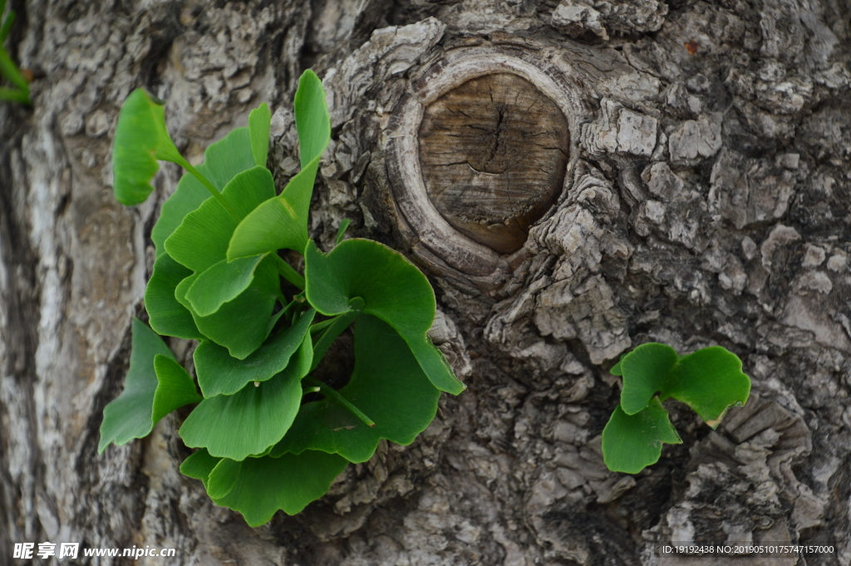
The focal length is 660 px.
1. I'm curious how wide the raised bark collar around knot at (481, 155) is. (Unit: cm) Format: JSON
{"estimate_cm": 7.7}
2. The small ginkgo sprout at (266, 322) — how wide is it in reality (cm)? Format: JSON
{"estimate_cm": 12.5}
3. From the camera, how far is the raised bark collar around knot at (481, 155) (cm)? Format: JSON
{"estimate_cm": 27.3}
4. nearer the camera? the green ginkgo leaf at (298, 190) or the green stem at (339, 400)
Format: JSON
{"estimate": "green ginkgo leaf"}
